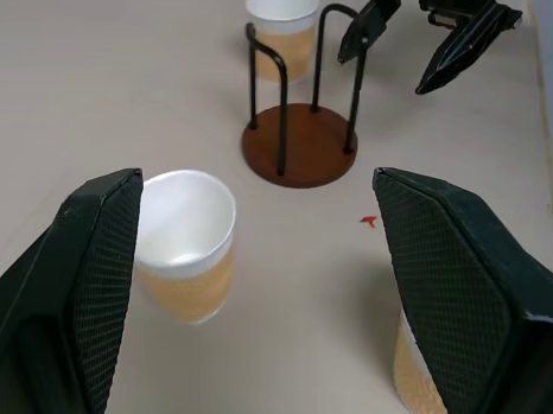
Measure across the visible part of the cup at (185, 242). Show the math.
True span: about 10.1 cm
Opposite edges: (180, 320), (190, 170)
Span in the image = sqrt((190 - 180)^2 + (320 - 170)^2) = 150 px
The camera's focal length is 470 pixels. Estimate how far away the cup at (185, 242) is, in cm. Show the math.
Distance = focal length * true span / span in the image = 470 * 10.1 / 150 = 31.6 cm
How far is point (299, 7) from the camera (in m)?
0.49
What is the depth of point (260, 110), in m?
0.47
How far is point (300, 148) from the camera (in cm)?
42.1
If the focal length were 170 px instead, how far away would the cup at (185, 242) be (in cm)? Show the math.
Distance = focal length * true span / span in the image = 170 * 10.1 / 150 = 11.4 cm
